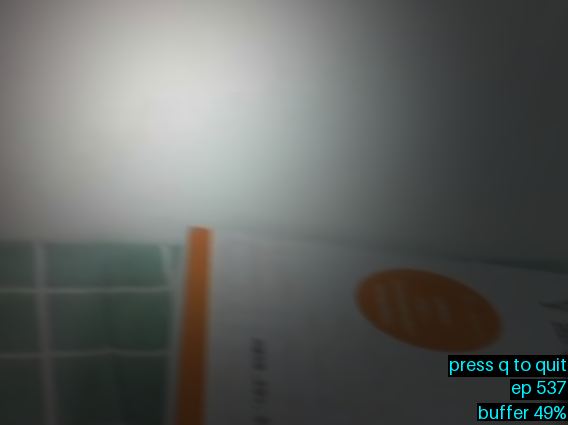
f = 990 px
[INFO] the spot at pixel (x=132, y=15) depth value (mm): 374
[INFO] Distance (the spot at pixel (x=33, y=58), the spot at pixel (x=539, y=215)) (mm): 232
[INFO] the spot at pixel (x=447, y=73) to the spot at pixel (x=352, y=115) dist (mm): 43
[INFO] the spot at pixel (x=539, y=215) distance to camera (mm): 458
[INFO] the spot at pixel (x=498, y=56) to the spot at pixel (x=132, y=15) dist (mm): 148
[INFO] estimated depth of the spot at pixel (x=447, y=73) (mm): 410
